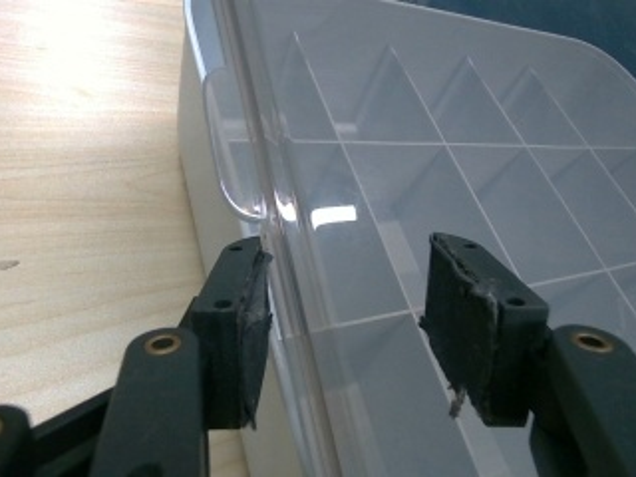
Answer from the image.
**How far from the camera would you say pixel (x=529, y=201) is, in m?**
0.255

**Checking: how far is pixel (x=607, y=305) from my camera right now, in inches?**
9.3

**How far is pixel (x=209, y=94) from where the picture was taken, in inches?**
5.7

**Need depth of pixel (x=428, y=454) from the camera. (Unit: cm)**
17.4

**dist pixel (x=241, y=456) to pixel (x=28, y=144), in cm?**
16.8

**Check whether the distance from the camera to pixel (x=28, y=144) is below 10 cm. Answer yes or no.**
No.

